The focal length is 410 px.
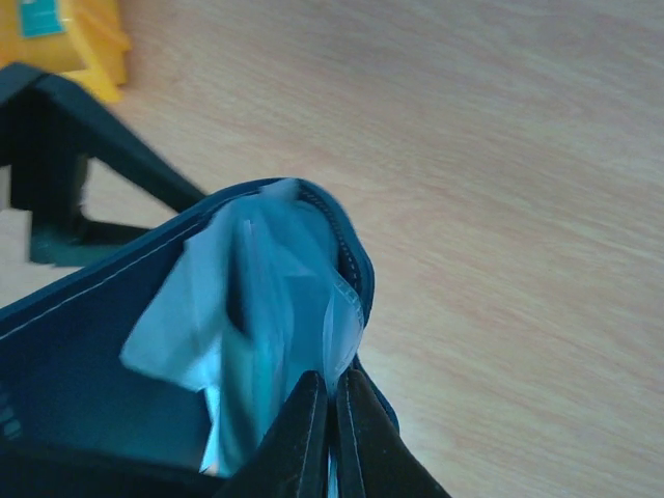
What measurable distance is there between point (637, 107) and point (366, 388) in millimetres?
355

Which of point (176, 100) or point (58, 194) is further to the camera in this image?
point (176, 100)

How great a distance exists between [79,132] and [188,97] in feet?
0.82

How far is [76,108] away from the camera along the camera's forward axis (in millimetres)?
122

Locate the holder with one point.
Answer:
[259, 312]

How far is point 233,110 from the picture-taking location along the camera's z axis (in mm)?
347

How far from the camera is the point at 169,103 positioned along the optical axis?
354mm

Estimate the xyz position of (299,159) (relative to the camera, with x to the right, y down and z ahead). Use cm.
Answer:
(-2.5, -7.3, 34.2)

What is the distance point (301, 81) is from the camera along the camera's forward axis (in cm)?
34.1

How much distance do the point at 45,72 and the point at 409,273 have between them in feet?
0.89

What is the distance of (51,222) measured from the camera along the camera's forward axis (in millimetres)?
140

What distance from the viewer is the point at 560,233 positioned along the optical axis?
32.0cm

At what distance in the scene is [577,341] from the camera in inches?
12.57

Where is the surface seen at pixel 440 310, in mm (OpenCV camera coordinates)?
(90, 52, 330)

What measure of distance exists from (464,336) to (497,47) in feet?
0.77

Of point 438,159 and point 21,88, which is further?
point 438,159

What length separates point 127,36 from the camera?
35.7cm

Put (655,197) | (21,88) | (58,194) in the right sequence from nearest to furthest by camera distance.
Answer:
(21,88), (58,194), (655,197)
